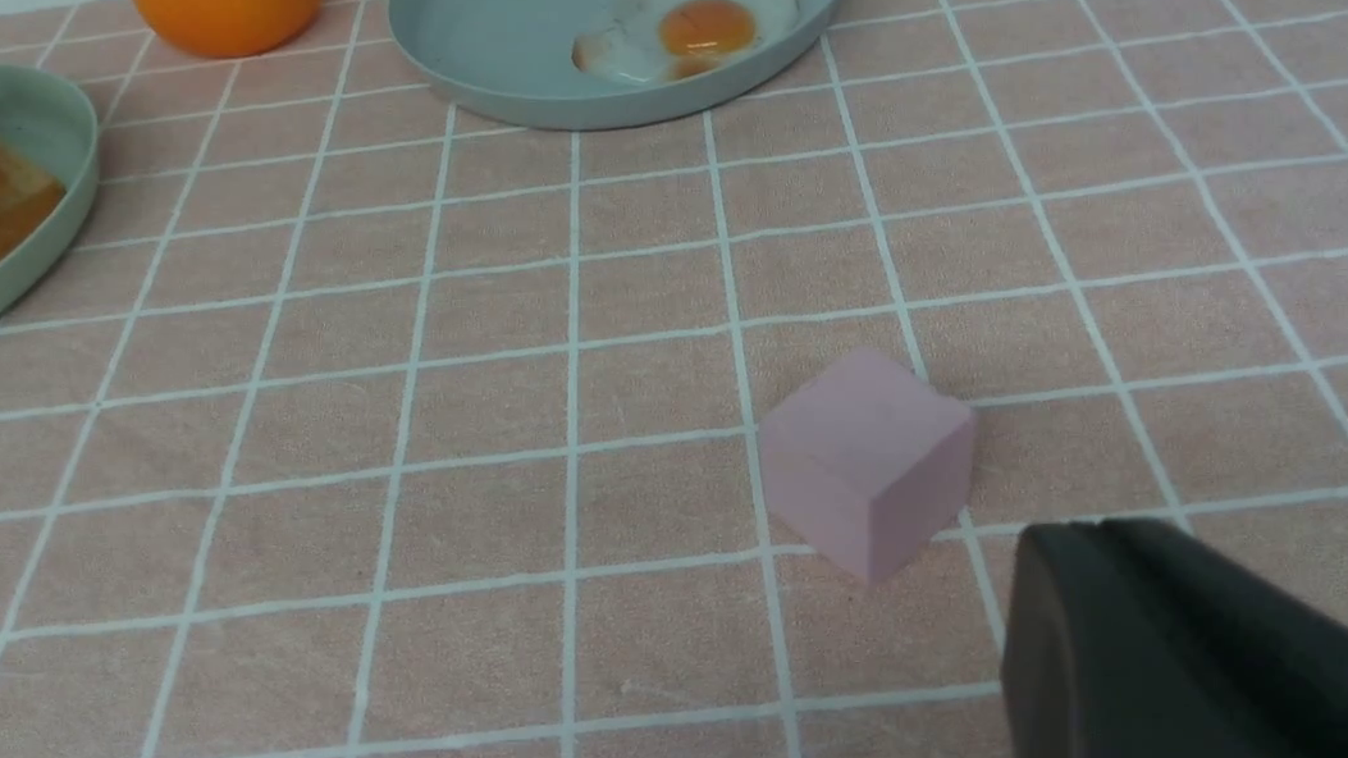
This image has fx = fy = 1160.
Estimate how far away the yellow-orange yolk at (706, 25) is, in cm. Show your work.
True size ≈ 3.7 cm
Endpoints: (658, 28), (754, 23)
Size in pixels = √((754 − 658)² + (28 − 23)²) = 96 px
Distance = focal length × true size ÷ size in pixels = 1160 × 3.7 ÷ 96 = 44.7 cm
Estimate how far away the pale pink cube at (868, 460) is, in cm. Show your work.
True size ≈ 4.9 cm
Endpoints: (786, 398), (950, 521)
Size in pixels = √((950 − 786)² + (521 − 398)²) = 205 px
Distance = focal length × true size ÷ size in pixels = 1160 × 4.9 ÷ 205 = 27.7 cm
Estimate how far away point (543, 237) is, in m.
0.38
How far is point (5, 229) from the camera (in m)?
0.40
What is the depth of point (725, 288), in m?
0.35
